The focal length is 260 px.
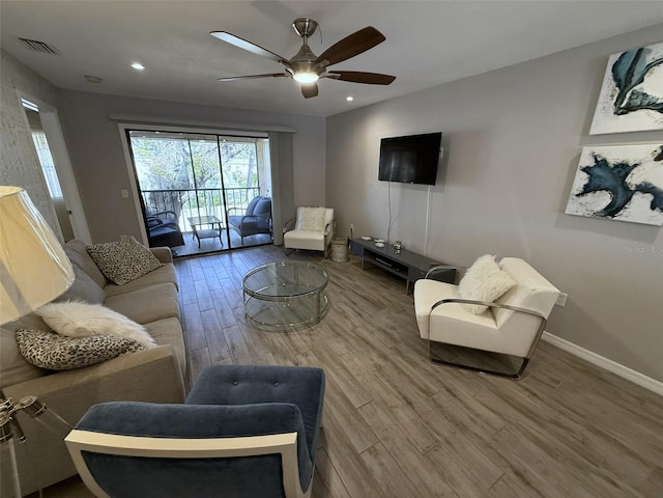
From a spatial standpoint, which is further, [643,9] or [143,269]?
[143,269]

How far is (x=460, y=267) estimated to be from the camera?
3.00 metres

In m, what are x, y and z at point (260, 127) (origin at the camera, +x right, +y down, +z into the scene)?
(-1.22, -2.09, 4.45)

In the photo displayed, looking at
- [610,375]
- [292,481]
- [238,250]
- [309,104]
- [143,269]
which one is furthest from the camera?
[238,250]

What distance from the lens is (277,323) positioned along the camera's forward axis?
2.64m

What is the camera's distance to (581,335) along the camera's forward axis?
87.0 inches

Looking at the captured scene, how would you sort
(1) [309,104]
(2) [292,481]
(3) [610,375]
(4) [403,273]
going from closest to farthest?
(2) [292,481] < (3) [610,375] < (4) [403,273] < (1) [309,104]

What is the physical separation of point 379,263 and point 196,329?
239cm

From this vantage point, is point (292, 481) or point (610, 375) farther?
point (610, 375)

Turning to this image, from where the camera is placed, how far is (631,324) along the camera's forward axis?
1965 millimetres

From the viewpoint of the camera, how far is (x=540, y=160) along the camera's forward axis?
90.8 inches

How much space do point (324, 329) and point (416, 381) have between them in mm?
950

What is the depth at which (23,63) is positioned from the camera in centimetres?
245

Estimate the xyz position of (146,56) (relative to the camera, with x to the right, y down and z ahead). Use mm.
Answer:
(-1652, -1717, 2314)

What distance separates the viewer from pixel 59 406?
3.68 feet

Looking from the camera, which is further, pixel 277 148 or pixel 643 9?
pixel 277 148

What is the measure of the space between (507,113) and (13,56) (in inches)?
178

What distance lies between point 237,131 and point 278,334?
3567mm

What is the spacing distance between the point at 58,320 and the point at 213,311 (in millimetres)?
1597

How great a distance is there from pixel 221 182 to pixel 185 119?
1086 millimetres

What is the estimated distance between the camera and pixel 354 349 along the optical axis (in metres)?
2.29

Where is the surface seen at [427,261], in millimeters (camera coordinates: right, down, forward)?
(1218, 165, 3293)

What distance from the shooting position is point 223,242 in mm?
5176
